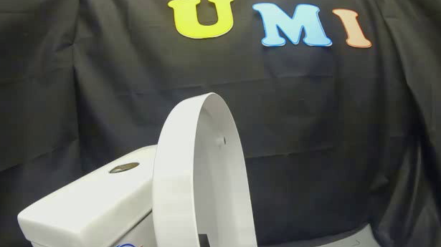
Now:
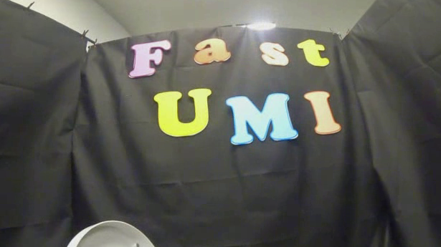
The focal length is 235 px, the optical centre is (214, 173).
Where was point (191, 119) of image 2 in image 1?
[214, 22]
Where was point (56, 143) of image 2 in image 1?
[54, 59]
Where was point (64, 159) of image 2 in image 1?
[64, 74]
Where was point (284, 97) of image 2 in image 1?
[314, 8]
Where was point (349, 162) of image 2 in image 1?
[379, 79]
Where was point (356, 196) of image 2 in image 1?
[387, 114]
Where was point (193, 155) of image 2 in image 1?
[218, 56]
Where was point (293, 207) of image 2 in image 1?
[329, 118]
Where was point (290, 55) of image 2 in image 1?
out of view
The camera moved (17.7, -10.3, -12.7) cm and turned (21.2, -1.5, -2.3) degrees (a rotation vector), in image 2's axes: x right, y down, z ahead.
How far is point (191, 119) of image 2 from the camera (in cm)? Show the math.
Same point in image 1: (214, 22)
Lens distortion: too large to triangulate
Depth by eye ≈ 127.2 cm
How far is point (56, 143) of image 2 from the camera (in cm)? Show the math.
Same point in image 1: (54, 59)
Lens distortion: too large to triangulate
Depth by eye ≈ 101.4 cm
